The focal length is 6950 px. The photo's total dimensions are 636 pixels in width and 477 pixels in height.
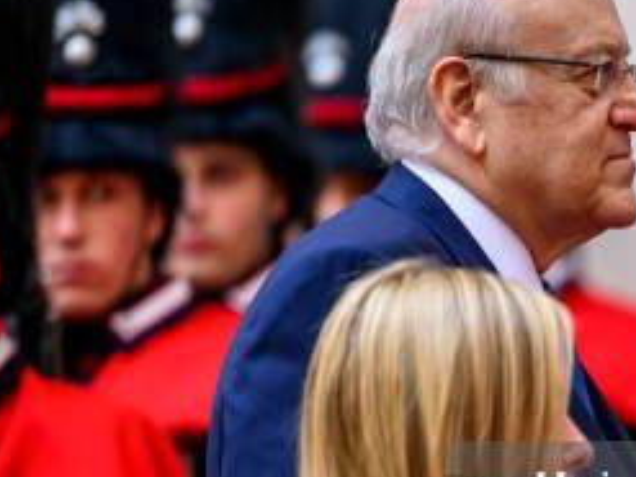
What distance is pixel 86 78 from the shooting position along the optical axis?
12911mm

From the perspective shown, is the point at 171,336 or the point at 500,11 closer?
the point at 500,11

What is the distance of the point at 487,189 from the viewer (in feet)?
27.4

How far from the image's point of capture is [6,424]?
402 inches

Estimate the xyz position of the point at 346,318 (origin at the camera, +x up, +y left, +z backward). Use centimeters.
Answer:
(-8, -3, -703)

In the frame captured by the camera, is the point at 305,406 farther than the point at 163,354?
No

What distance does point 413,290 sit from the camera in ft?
23.0

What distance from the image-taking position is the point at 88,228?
12813 millimetres

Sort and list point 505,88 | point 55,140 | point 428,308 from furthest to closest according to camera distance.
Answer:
point 55,140, point 505,88, point 428,308

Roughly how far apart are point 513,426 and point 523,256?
1.40m

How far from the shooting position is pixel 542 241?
27.7 ft

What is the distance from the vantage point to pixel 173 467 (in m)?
10.5

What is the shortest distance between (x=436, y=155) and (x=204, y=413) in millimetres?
4154

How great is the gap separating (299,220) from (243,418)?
5.96 metres

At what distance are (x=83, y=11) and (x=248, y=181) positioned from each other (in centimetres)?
76

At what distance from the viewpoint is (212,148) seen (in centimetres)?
1366

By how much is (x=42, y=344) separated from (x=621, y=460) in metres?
3.38

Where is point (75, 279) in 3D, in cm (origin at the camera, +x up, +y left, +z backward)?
(-8, 45, -1279)

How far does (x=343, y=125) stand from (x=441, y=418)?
7667 mm

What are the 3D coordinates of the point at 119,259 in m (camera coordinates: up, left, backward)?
(-0.04, 0.37, -12.87)

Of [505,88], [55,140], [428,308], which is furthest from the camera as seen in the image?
[55,140]

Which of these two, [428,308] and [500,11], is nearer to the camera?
[428,308]

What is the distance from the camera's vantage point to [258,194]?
13.7 metres
